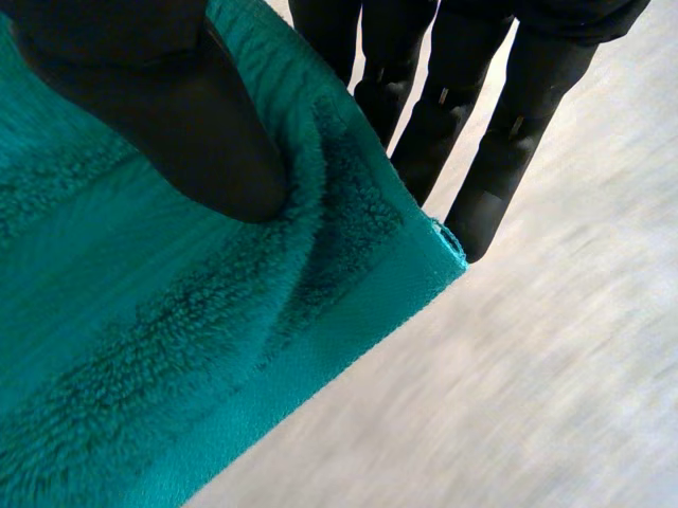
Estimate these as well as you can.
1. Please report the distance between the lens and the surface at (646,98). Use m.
Maybe 0.729 m.
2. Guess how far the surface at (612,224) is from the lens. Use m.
I'd say 0.667 m.
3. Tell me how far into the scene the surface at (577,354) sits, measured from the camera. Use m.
Depth: 0.613 m.
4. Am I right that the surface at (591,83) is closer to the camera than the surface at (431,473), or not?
no
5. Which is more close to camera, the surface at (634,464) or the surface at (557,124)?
That would be the surface at (634,464).
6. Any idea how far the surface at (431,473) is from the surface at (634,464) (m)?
I'd say 0.308 m.
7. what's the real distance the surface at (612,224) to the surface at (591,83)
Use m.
Around 0.253 m, point to point.
